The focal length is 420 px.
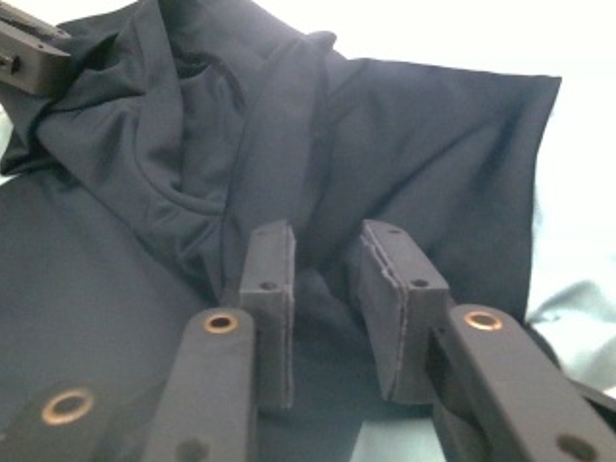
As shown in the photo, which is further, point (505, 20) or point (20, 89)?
point (505, 20)

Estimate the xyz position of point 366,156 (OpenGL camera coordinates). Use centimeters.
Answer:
(2.5, 3.1, -17.9)

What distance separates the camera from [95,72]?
20.5 centimetres

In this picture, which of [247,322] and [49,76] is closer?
[247,322]

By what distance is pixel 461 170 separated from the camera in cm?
16.7

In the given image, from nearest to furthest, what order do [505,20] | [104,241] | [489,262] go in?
[489,262], [104,241], [505,20]

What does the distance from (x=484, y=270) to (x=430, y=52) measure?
0.559 feet

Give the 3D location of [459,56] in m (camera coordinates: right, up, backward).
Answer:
(0.089, 0.103, -0.250)

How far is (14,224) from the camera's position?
0.200 meters

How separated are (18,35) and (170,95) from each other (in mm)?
73

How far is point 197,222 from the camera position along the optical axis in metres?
0.170

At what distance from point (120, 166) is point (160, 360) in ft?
0.308

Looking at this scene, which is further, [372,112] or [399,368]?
[372,112]

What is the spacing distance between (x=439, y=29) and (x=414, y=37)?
0.68 inches

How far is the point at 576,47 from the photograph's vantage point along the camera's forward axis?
9.64 inches

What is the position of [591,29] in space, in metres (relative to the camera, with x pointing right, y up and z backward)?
(0.167, 0.119, -0.253)

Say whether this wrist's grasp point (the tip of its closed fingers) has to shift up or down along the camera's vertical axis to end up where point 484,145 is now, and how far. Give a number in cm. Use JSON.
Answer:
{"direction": "up", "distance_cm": 4.1}

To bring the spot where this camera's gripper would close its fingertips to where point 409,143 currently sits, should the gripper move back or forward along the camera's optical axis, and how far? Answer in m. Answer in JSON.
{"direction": "forward", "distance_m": 0.066}

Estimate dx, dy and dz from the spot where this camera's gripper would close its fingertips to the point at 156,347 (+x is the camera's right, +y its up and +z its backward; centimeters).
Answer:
(-5.8, -3.6, -3.6)

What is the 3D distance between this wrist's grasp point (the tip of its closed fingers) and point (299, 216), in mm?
50

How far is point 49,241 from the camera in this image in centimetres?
19.0

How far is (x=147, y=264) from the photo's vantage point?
174mm

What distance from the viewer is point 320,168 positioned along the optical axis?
0.175m

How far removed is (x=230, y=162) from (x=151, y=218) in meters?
0.043

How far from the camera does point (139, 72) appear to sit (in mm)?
211

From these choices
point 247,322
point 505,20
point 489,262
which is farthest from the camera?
point 505,20
